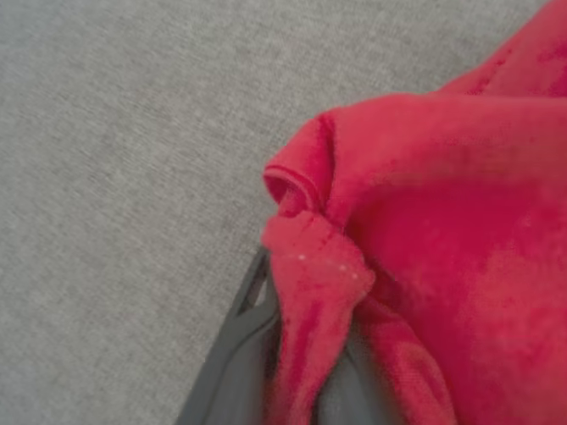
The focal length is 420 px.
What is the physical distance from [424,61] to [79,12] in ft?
0.429

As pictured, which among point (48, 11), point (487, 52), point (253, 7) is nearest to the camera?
point (487, 52)

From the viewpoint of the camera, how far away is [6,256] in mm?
145

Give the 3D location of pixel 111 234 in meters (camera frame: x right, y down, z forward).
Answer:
(-0.053, 0.007, 0.131)

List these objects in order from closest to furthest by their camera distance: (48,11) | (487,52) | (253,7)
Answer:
1. (487,52)
2. (253,7)
3. (48,11)

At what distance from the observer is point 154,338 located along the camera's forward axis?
122 millimetres

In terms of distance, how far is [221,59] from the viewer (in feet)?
0.431

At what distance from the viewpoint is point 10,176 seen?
0.150m

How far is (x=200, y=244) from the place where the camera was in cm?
12.1

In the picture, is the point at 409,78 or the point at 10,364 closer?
the point at 409,78

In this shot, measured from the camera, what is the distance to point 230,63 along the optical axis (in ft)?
0.427

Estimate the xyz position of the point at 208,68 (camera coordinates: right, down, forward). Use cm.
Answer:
(-2.4, -4.7, 13.2)

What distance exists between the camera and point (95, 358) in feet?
0.418

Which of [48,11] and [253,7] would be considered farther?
[48,11]

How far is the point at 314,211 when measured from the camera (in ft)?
0.281

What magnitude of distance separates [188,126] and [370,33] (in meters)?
0.062

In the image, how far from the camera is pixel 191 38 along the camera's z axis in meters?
0.137

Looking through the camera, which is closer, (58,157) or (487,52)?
(487,52)

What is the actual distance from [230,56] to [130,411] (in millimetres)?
109

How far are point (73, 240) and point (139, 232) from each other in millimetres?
25

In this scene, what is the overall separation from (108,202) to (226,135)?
44mm

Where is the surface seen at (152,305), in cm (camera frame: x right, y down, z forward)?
(-3.7, 2.7, 12.3)

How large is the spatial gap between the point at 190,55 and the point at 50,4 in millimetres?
76
